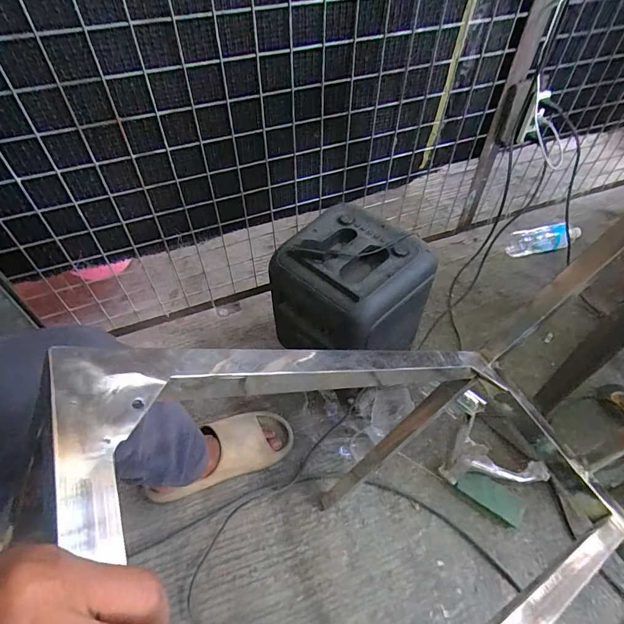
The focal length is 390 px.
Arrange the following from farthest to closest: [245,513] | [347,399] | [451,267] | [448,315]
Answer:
[451,267] > [448,315] > [347,399] > [245,513]

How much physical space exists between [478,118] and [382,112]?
276mm

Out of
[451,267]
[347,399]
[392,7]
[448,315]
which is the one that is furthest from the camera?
[451,267]

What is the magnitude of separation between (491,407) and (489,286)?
38.9 centimetres

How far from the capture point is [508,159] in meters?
1.024

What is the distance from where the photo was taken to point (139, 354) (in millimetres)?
242

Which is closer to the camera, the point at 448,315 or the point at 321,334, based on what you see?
the point at 321,334

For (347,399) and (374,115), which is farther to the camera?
(347,399)

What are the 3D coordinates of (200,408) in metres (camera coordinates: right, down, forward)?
(-0.259, 0.225, 0.907)

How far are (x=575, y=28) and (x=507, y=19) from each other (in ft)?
0.662

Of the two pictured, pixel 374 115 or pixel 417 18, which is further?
pixel 374 115

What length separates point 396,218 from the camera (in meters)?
1.013

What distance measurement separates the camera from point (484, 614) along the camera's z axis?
65.9cm

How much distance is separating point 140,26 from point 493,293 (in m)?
1.024

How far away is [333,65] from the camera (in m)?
0.691

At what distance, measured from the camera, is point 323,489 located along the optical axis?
0.792 m

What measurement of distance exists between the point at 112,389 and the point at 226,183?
2.037 feet

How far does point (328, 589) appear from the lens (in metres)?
0.685

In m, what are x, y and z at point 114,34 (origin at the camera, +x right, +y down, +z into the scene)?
(-0.273, -0.384, 0.538)

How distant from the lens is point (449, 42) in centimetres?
74.7

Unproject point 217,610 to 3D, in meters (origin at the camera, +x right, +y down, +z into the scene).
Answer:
(-0.160, 0.506, 0.661)

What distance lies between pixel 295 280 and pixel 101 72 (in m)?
0.442

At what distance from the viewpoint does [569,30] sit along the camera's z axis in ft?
2.721
